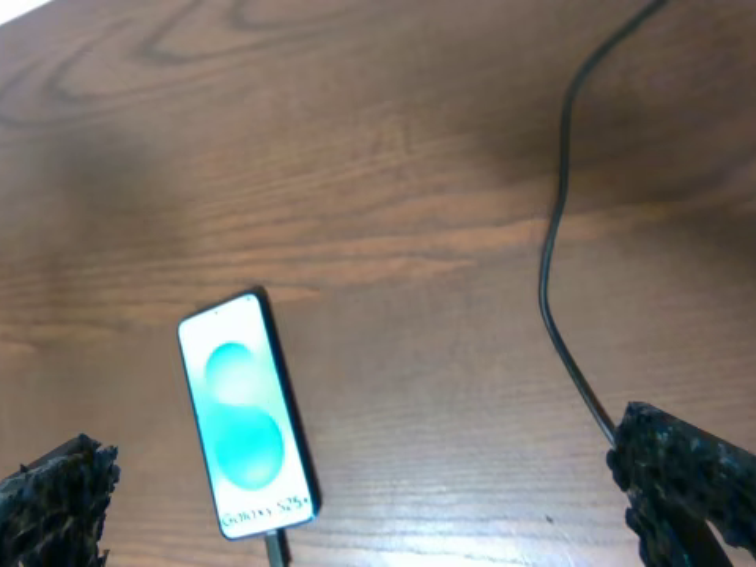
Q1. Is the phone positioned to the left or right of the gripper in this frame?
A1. left

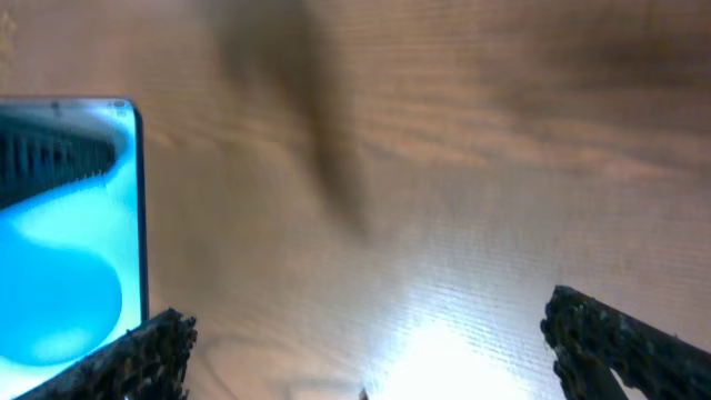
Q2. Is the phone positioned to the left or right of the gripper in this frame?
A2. left

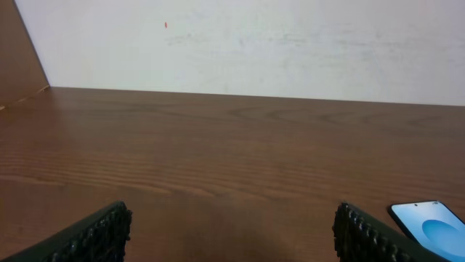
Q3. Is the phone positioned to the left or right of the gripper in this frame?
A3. right

